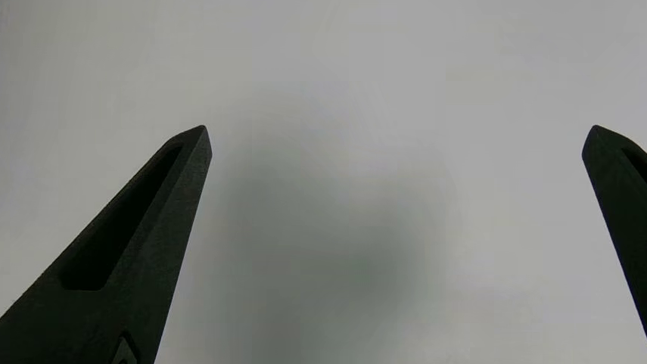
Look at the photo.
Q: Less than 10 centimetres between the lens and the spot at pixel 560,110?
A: no
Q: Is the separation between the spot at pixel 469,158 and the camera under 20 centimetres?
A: no
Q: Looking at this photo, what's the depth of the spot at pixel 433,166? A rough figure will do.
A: 33 centimetres
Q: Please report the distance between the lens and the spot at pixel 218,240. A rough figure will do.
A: 34 centimetres
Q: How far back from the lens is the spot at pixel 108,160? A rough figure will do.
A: 36 centimetres
